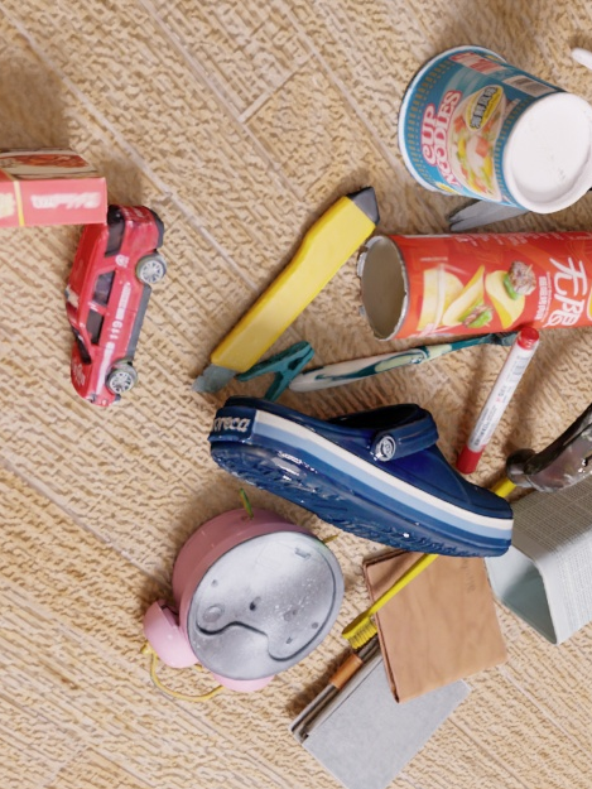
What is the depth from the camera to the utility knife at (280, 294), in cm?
75.1
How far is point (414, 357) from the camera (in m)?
0.81
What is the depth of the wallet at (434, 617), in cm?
90.5
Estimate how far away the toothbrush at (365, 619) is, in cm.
88.5
